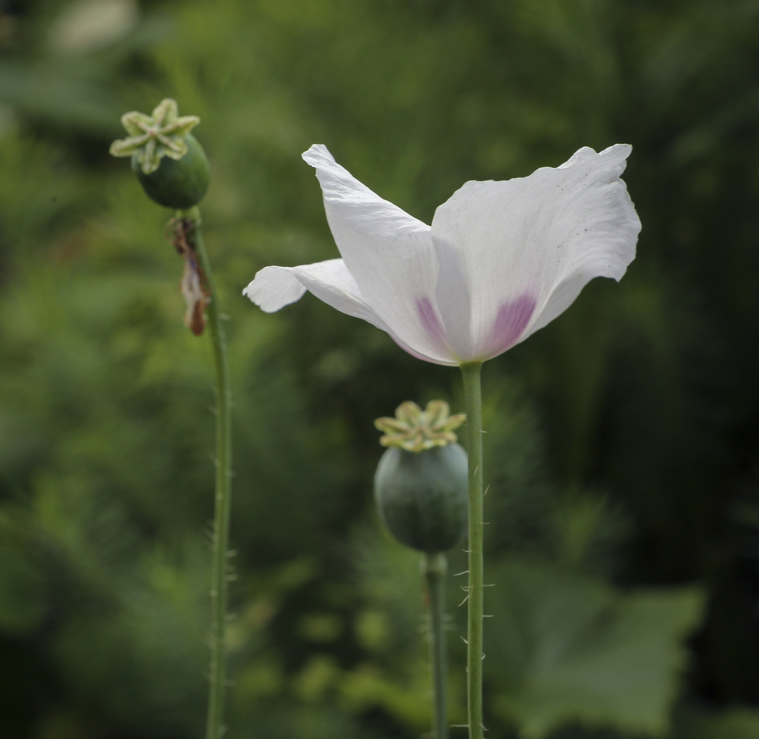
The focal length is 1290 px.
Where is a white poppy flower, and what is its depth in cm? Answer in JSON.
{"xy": [465, 256], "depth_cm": 28.6}
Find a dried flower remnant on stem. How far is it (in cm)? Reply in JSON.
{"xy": [191, 275], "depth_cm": 31.3}
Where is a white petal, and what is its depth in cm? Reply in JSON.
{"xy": [385, 257], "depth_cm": 28.6}
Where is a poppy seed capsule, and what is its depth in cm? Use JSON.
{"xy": [423, 496], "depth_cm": 32.7}
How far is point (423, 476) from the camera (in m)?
0.33
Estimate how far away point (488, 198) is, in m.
0.28
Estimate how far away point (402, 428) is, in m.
0.34
